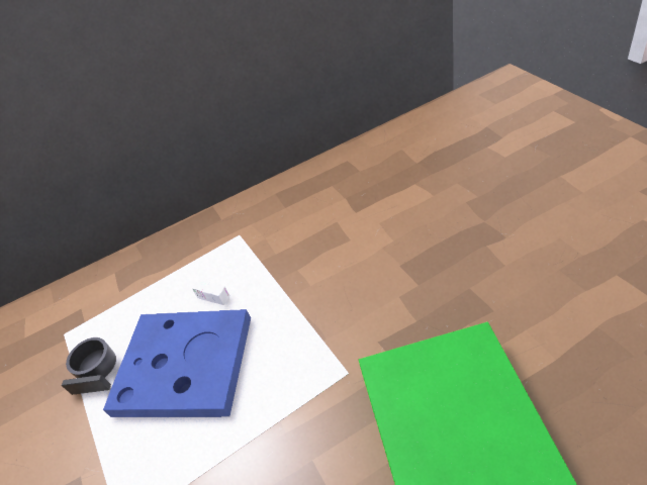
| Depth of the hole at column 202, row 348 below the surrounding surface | 0.4 cm |
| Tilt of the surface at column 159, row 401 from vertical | 90° |
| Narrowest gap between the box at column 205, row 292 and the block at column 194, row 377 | 2.5 cm |
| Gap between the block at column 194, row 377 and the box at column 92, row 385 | 1.8 cm |
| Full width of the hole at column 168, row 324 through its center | 1.6 cm |
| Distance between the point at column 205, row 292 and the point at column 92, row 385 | 19.5 cm |
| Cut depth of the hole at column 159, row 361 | 1.2 cm |
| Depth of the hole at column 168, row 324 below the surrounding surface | 1.3 cm |
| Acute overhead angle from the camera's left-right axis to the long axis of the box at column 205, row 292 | 24° |
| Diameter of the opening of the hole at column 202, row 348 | 5.4 cm |
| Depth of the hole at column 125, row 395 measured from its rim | 0.8 cm |
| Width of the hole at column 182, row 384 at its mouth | 2.5 cm |
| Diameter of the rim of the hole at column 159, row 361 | 2.4 cm |
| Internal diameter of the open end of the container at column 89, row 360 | 5.0 cm |
